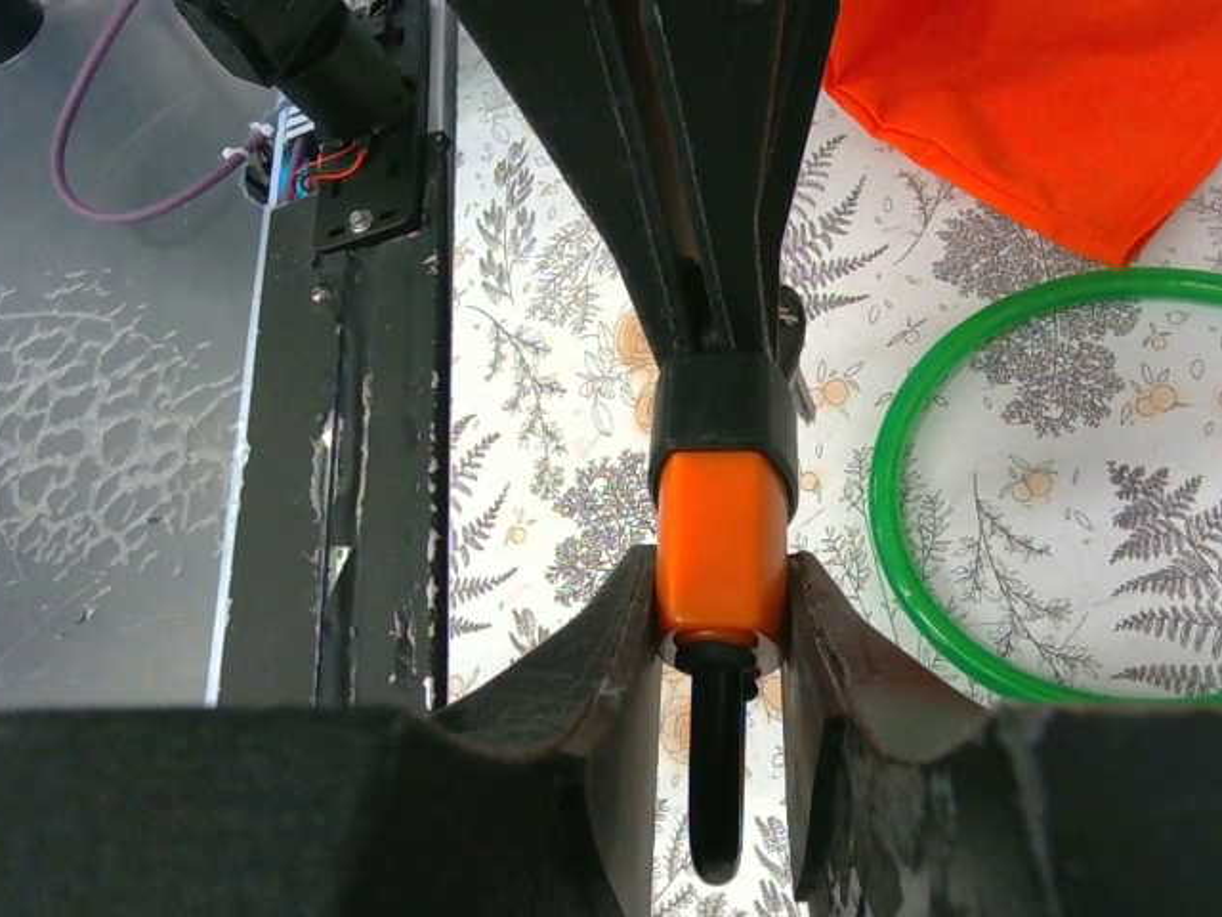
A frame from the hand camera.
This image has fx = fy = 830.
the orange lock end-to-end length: 2.7 centimetres
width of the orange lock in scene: 1.8 centimetres
